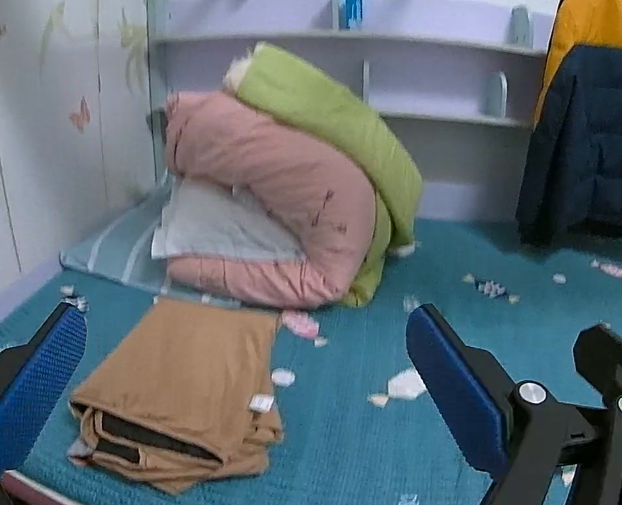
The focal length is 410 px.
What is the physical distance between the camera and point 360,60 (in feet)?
3.694

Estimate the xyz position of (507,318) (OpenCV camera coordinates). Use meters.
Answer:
(0.459, 0.164, 0.852)

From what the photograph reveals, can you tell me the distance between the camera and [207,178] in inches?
34.44

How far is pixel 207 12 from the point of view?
1.123 meters

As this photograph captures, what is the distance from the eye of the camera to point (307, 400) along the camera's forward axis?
0.642 meters

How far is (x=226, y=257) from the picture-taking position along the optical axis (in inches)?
33.33

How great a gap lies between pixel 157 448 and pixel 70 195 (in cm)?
73.2

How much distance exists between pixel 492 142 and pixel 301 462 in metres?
1.154

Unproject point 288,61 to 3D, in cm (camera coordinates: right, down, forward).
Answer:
(-4.4, -45.2, 88.1)

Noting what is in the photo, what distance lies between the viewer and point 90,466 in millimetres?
449

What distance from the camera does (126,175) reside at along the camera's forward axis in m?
1.145

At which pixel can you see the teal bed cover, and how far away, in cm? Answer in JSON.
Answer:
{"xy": [377, 460], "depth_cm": 53.4}

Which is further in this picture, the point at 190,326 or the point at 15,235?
the point at 15,235

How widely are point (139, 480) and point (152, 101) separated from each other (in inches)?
46.99

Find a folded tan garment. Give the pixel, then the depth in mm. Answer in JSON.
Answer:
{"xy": [180, 388], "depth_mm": 489}

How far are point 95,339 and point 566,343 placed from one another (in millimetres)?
986

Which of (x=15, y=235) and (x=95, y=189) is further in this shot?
(x=95, y=189)

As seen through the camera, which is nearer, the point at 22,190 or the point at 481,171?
the point at 22,190

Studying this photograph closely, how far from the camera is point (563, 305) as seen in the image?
876 millimetres
